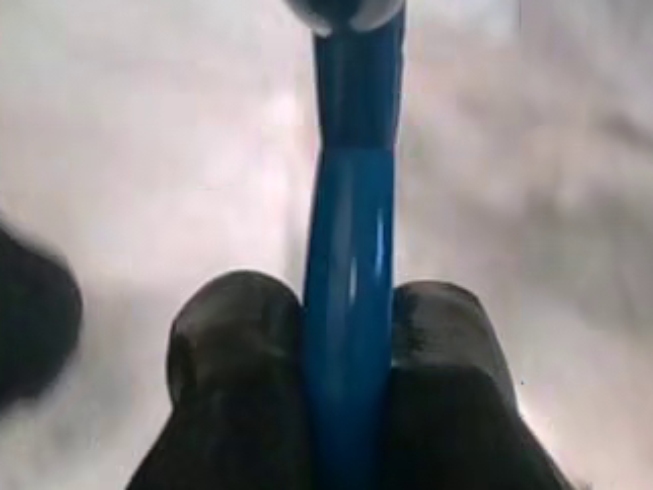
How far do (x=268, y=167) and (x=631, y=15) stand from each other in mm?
319

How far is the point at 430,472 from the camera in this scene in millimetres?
64

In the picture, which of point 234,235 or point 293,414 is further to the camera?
point 234,235

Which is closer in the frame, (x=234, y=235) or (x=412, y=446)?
(x=412, y=446)

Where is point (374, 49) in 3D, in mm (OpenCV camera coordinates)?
(4, -18, 75)

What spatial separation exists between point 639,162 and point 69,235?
46.3 cm

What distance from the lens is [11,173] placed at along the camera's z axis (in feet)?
2.235

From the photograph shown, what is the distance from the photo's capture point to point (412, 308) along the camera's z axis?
0.093 metres

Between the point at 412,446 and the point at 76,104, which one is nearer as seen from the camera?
the point at 412,446

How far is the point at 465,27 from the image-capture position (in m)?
0.689

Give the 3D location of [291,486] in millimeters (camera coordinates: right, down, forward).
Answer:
(-3, 19, 63)

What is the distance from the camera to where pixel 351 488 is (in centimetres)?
7.2

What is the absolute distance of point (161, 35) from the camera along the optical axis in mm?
699

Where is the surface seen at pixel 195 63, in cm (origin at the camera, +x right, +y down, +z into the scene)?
(-11.2, -15.3, 69.1)

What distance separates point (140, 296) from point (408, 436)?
23.80 inches

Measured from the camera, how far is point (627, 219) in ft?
2.157

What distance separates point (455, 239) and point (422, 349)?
58.3 centimetres

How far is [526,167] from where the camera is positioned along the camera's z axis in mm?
666

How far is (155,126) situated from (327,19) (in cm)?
63.1

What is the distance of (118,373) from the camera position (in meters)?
0.640
